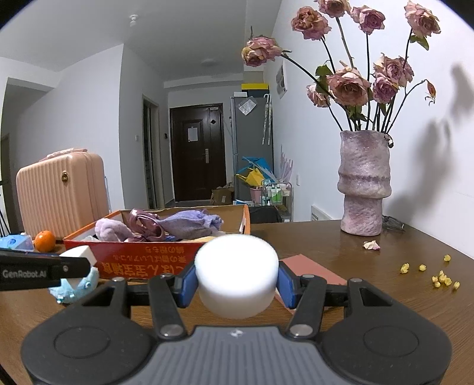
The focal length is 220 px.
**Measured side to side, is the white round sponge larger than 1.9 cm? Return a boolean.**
true

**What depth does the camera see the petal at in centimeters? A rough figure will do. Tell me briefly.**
Looks like 38 cm.

